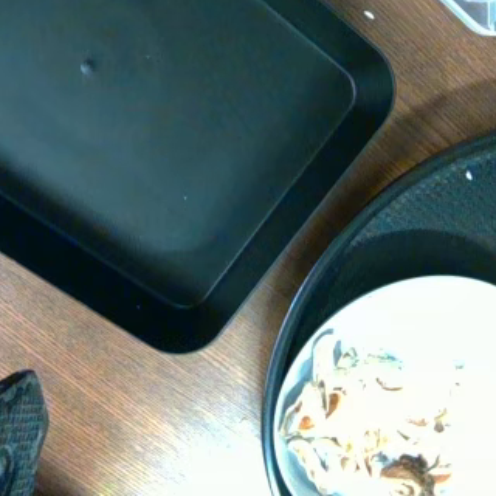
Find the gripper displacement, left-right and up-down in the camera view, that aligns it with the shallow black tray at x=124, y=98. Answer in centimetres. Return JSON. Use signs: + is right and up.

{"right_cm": -9.0, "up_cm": 1.1}

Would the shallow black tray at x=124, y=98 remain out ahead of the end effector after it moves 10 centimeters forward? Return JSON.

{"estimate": true}

